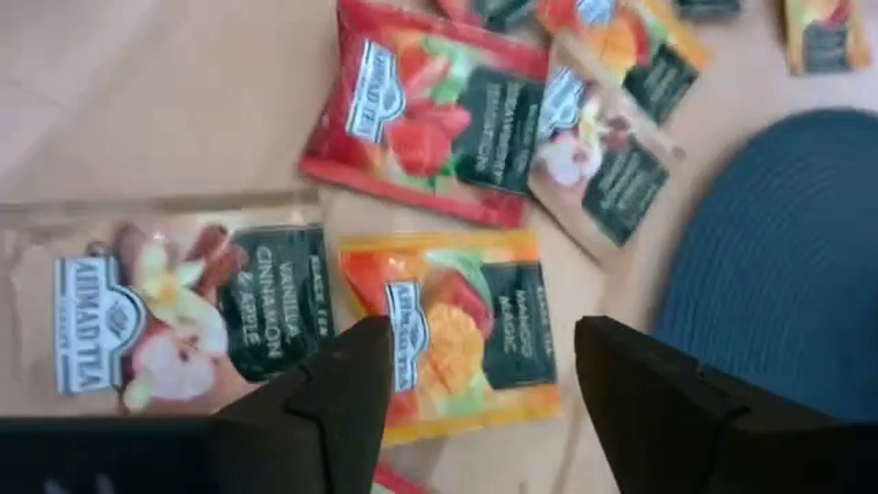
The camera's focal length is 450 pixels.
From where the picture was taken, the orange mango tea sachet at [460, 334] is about 148 millimetres away.
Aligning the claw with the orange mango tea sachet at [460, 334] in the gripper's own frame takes 4 millimetres left and 22 millimetres down.
